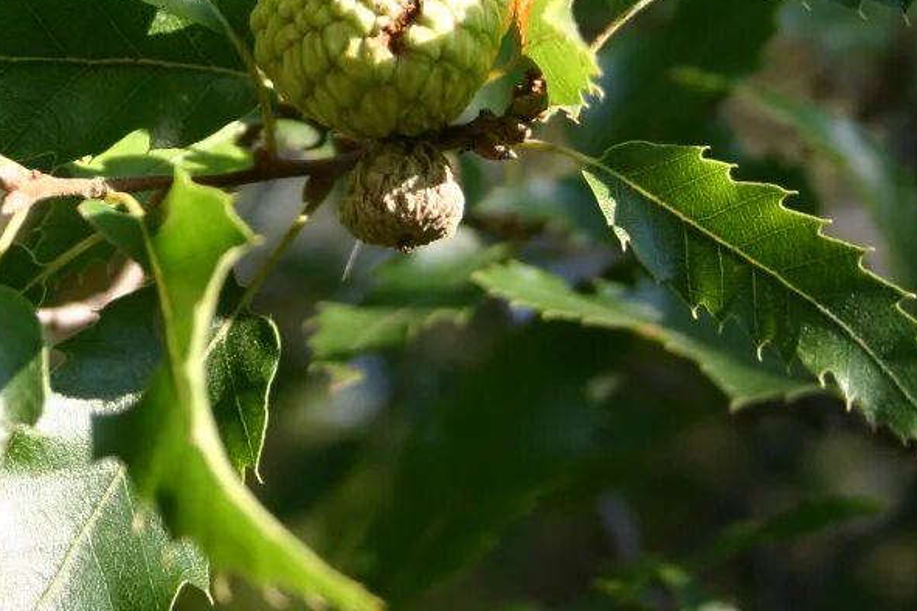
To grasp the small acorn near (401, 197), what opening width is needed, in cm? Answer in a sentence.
The real width of the small acorn near (401, 197) is roughly 1.1 cm.
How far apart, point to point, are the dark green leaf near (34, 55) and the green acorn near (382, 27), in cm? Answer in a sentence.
Going straight from the dark green leaf near (34, 55) to the green acorn near (382, 27) covers 3.6 cm.
